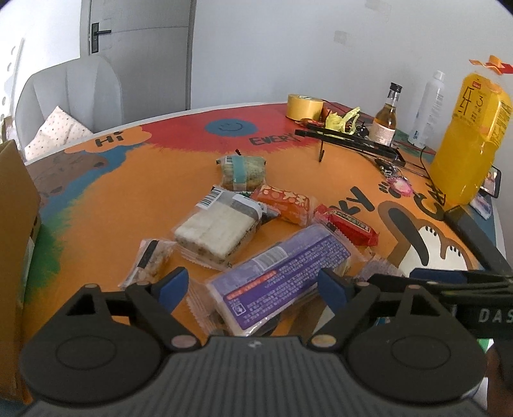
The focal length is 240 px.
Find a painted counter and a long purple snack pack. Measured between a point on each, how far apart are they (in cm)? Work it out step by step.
Painted counter: at (160, 180), depth ≈ 26.8 cm
Long purple snack pack: at (279, 276), depth ≈ 15.2 cm
Gap in the image plane ≈ 15.2 cm
Depth gap = 26.8 - 15.2 = 11.6 cm
Distance = √(gap in the image plane² + depth gap²) = √(15.2² + 11.6²) = 19.1 cm
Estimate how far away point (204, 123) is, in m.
0.418
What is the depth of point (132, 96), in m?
1.492
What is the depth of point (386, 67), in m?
0.599
